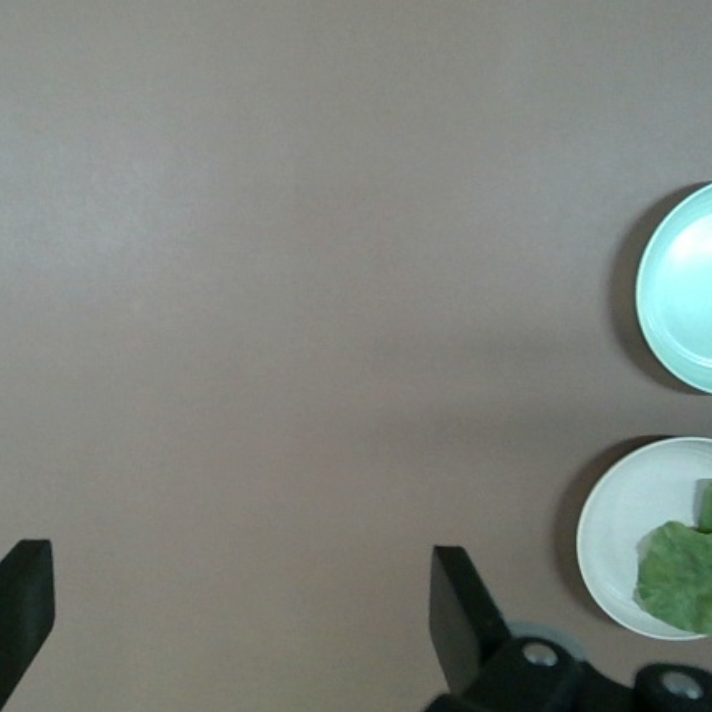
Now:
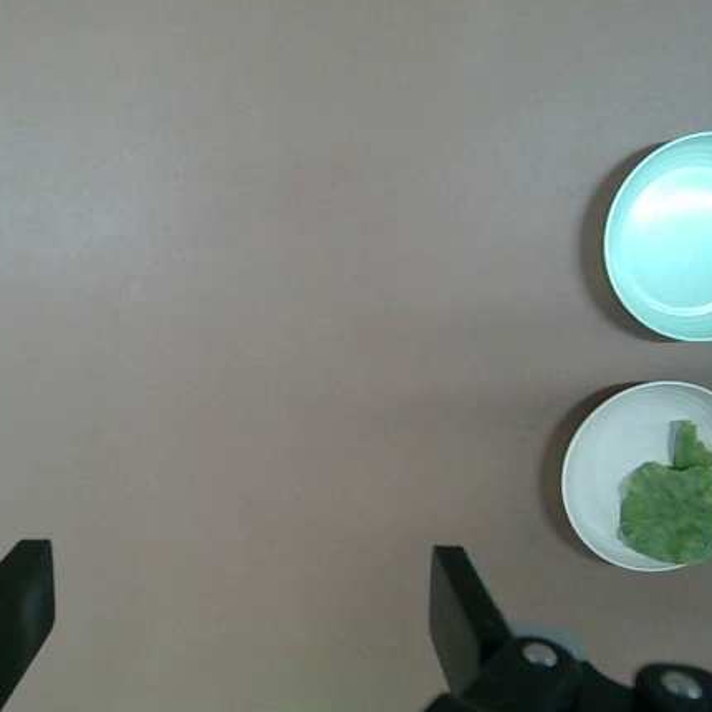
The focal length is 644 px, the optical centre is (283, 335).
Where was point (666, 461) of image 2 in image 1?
[691, 522]
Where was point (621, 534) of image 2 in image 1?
[638, 596]
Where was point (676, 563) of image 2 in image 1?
[696, 633]
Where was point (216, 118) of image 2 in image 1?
[231, 131]
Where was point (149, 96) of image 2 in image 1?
[163, 105]
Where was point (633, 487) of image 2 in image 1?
[653, 547]
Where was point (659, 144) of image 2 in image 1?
[702, 184]
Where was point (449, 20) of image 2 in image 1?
[483, 42]
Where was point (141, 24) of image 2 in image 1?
[159, 29]
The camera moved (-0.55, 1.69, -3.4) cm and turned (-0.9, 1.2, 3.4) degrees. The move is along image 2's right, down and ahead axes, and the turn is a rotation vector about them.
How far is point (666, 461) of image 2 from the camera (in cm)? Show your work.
Match in image 1: (691, 522)
Lens distortion: small
Corrected for the turn = (691, 522) rotated by (0.9, -1.2, -3.4) degrees = (681, 485)
Shift in y = 485 - 461 = 24 px
Pixels from centre = 485 - 335 = 150 px
Depth = (focal length * move down - pixels from centre * move ahead) / shift = (644 * 1.69 - 150 * (-3.4)) / 24 = (1088.36 - (-510)) / 24 = 1598.36 / 24 = 66.6 cm
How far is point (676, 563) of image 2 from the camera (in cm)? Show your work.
Match in image 1: (696, 633)
Lens distortion: small
Corrected for the turn = (696, 633) rotated by (0.9, -1.2, -3.4) degrees = (691, 593)
Shift in y = 593 - 563 = 30 px
Pixels from centre = 593 - 335 = 258 px
Depth = (focal length * move down - pixels from centre * move ahead) / shift = (644 * 1.69 - 258 * (-3.4)) / 30 = (1088.36 - (-877.2)) / 30 = 1965.56 / 30 = 65.5 cm
